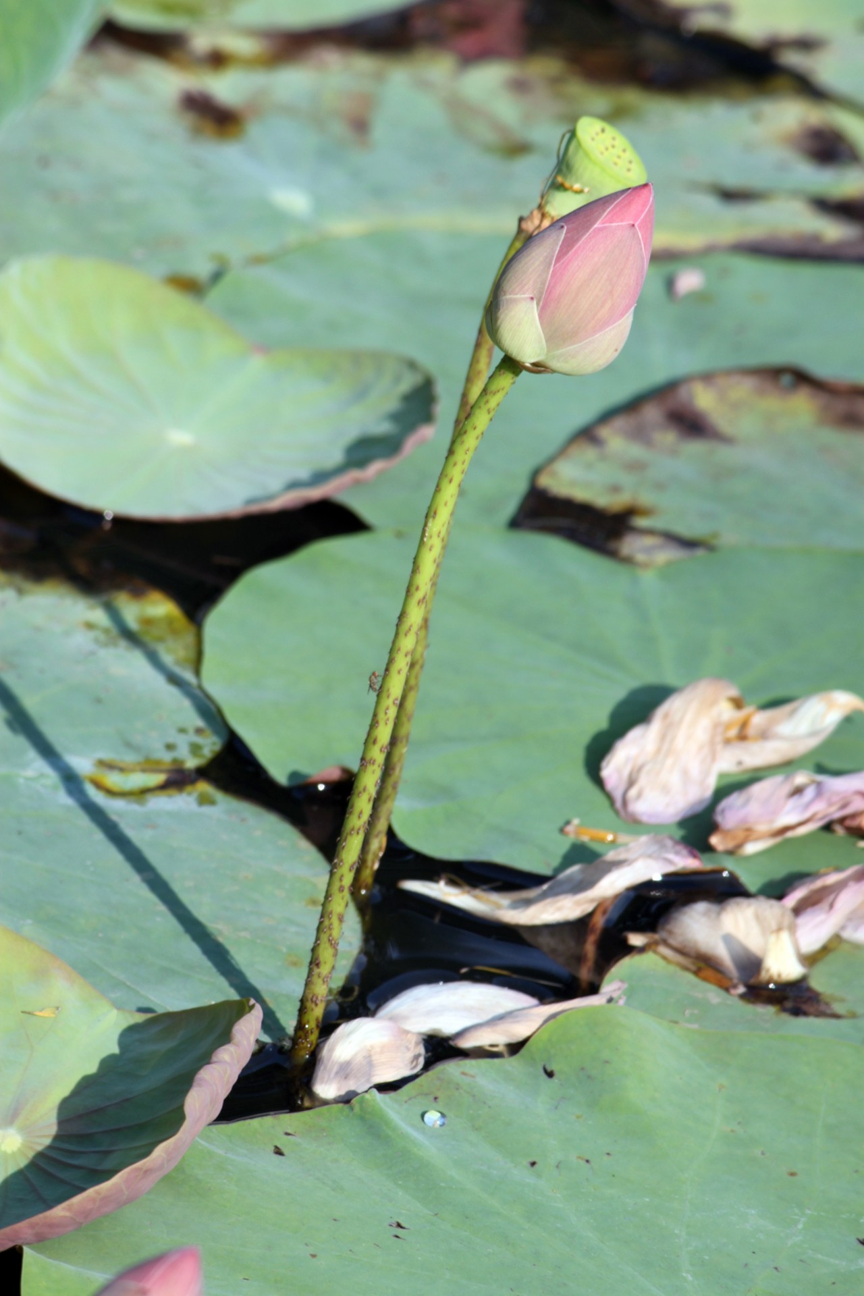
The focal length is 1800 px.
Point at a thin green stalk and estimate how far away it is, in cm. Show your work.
Location: (390, 704)
Edges: (291, 1056), (504, 356)
Size in pixels = sqrt((504 - 291)^2 + (1056 - 356)^2) = 732 px
Actual size ≈ 32.1 cm
Distance = focal length * actual size / size in pixels = 1800 * 32.1 / 732 = 78.9 cm
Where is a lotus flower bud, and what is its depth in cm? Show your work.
Location: (576, 287)
Edges: (518, 362), (651, 185)
Size in pixels = sqrt((651 - 518)^2 + (362 - 185)^2) = 221 px
Actual size ≈ 8.7 cm
Distance = focal length * actual size / size in pixels = 1800 * 8.7 / 221 = 70.9 cm
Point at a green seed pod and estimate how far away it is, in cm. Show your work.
Location: (591, 167)
Edges: (542, 210), (624, 139)
Size in pixels = sqrt((624 - 542)^2 + (210 - 139)^2) = 108 px
Actual size ≈ 4.8 cm
Distance = focal length * actual size / size in pixels = 1800 * 4.8 / 108 = 80.0 cm
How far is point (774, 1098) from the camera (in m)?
0.91
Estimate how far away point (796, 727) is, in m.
1.11
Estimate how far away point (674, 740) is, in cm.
108.4
